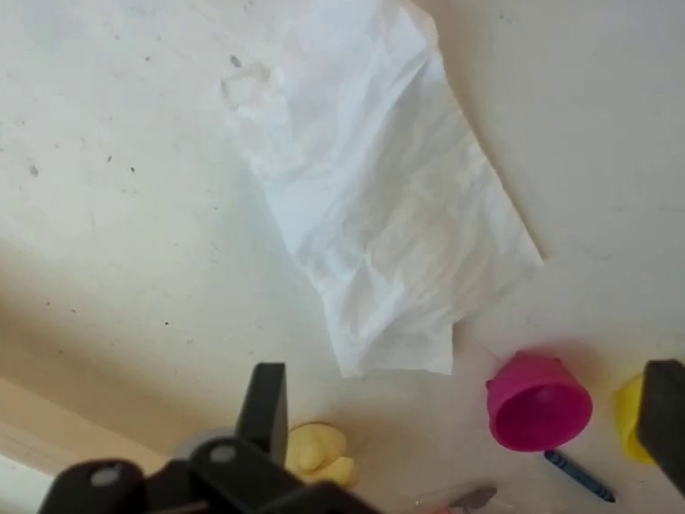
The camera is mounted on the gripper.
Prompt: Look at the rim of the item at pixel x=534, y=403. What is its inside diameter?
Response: 6 cm

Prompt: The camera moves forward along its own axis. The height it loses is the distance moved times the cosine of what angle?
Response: 33°

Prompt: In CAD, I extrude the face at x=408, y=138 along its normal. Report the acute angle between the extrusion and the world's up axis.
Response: 32°

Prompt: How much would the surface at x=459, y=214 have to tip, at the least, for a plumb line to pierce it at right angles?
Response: 17°

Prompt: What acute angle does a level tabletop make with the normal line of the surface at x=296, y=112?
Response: 57°

